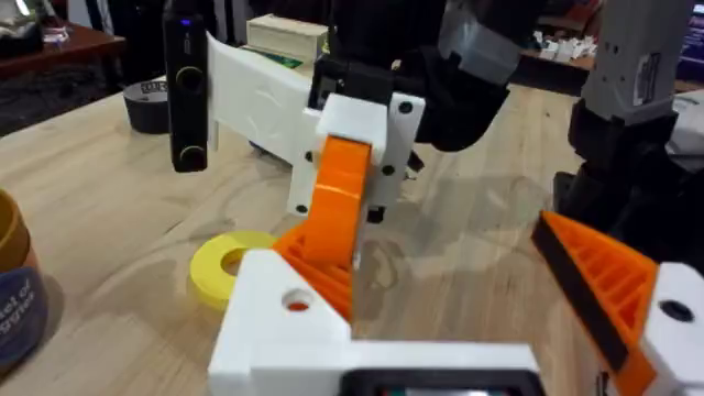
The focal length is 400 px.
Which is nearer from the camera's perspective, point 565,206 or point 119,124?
point 565,206

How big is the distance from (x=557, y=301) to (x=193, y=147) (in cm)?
35.5

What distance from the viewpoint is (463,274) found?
15.70 inches

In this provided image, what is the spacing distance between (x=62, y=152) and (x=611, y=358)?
0.60 metres

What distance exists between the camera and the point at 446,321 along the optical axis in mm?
350

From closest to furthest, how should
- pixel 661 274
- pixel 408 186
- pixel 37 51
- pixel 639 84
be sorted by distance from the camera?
pixel 661 274 → pixel 639 84 → pixel 408 186 → pixel 37 51

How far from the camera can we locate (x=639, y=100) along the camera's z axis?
0.36 meters

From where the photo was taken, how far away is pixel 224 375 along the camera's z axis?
0.358 feet

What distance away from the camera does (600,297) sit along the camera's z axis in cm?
15.1

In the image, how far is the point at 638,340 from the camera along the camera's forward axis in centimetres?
13.2

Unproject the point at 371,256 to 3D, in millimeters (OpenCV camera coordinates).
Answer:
(23, 56, 407)

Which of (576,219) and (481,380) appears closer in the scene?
(481,380)

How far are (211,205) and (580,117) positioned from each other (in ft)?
1.33

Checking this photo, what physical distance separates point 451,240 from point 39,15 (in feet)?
4.73

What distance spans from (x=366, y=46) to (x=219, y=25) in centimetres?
269.3

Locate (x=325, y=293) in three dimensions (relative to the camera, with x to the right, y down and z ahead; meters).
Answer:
(-0.009, 0.033, 0.147)

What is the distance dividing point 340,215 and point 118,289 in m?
0.28

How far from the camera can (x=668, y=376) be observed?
11.9 centimetres

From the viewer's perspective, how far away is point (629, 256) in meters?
0.16

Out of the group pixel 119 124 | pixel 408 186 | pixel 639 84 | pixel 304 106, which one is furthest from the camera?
pixel 119 124

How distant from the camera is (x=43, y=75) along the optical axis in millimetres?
2840

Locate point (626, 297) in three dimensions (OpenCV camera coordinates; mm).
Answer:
(104, 36, 150)

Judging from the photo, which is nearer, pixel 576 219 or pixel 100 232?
pixel 100 232
